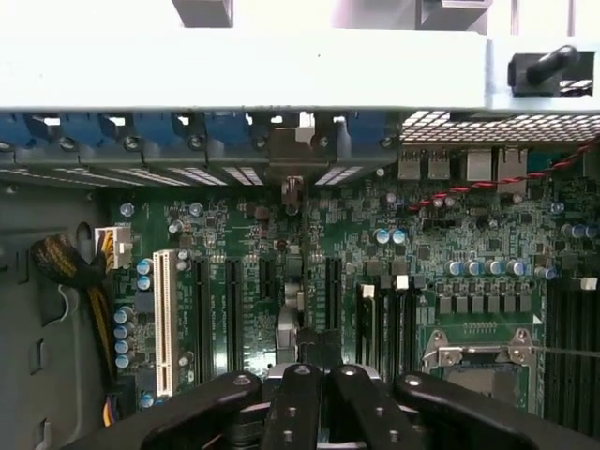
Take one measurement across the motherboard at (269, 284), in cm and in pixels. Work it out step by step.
Physical span ~ 27.6 cm
Edges: (113, 282), (547, 290)
Span in the image = sqrt((547 - 113)**2 + (290 - 282)**2) = 434 px
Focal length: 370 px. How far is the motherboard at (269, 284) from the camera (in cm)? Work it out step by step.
Distance = focal length * physical span / span in the image = 370 * 27.6 / 434 = 23.5 cm
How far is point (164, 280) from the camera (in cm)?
21.6
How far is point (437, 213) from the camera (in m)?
0.23
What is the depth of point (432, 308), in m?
0.23
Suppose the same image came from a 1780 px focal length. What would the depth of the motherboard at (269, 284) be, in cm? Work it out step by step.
Distance = focal length * physical span / span in the image = 1780 * 27.6 / 434 = 113.2 cm
